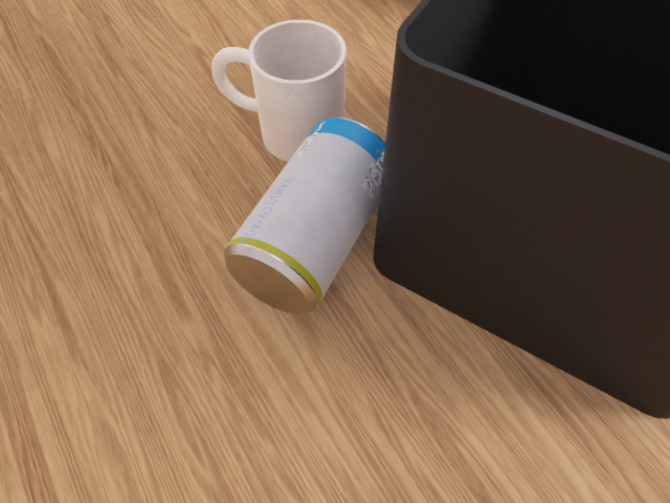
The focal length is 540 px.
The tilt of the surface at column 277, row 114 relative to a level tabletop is 90°.
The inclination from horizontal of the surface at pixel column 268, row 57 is 90°.
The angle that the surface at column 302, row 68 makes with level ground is 90°.
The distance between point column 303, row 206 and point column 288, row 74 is 6.2in.
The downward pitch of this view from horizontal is 58°.
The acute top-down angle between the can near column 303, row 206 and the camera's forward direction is 28°.
